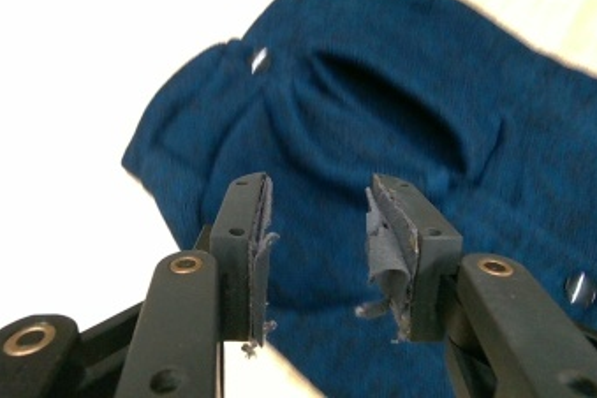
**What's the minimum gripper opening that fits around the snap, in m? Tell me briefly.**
Around 0.014 m, I'd say.

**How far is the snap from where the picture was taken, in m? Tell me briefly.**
0.162 m from the camera.

